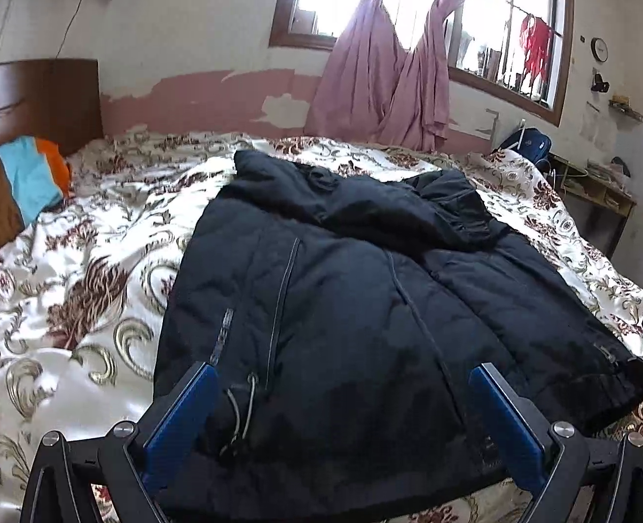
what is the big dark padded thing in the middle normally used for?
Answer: keeping warm outdoors
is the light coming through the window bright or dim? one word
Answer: bright
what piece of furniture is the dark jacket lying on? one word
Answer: bed
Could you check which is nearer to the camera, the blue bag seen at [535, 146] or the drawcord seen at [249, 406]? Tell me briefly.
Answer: The drawcord, I think.
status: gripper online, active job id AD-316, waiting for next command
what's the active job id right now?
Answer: the active job id is AD-316.
